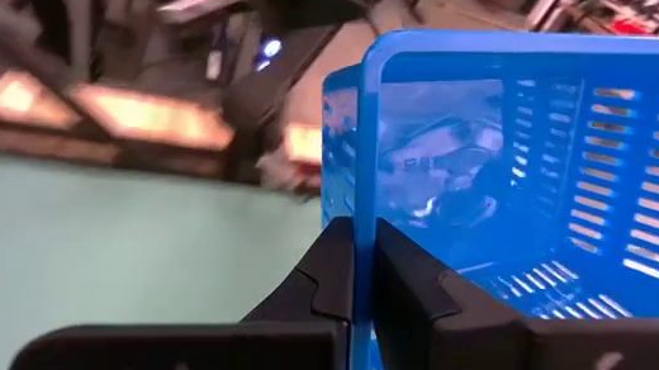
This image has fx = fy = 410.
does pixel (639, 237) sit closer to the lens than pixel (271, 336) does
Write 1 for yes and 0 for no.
0
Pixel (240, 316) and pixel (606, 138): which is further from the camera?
Pixel (240, 316).
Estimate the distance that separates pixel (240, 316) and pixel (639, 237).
402 millimeters.
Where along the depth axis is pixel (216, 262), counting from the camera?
515 millimeters.
